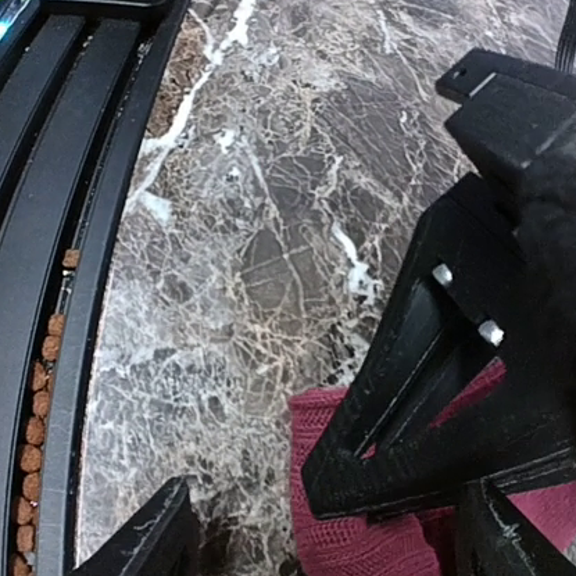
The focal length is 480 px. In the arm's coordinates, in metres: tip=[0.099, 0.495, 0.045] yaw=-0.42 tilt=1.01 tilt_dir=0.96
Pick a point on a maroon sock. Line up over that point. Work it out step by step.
Maroon sock: pixel (369, 546)
Spot straight below the gripper: (323, 504)
Error right in the image: about 0.014 m
Error up in the image: about -0.011 m
Image right, in the arm's axes = (cos(yaw), sin(yaw)) = (cos(-0.42), sin(-0.42)) = (0.913, -0.408)
Image up, in the arm's axes = (-sin(yaw), cos(yaw)) = (0.408, 0.913)
Move = error right * image right + error up * image up = 0.014 * (0.913, -0.408) + (-0.011) * (0.408, 0.913) = (0.008, -0.016) m
New position = tip + move = (0.099, 0.495) + (0.008, -0.016) = (0.107, 0.479) m
Distance to move = sqrt(0.008^2 + (-0.016)^2) = 0.018 m
Lined up before the move (within 0.02 m)? 0.018 < 0.02, so yes
